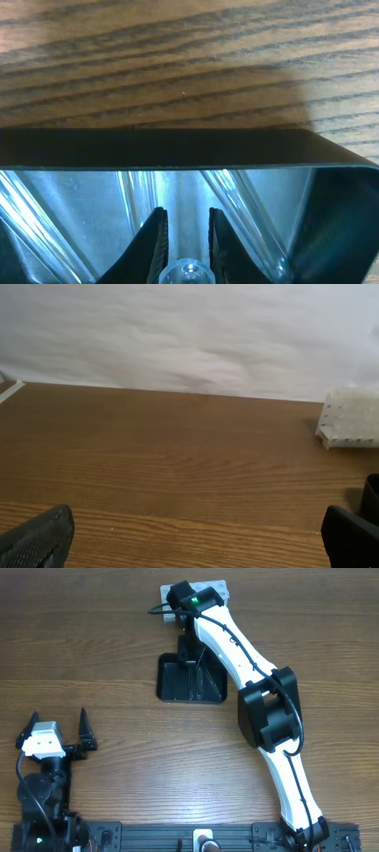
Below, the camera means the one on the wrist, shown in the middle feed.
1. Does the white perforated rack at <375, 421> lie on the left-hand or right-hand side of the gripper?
For the white perforated rack at <375, 421>, it's right.
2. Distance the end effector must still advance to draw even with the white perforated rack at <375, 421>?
Roughly 332mm ahead of the tips.
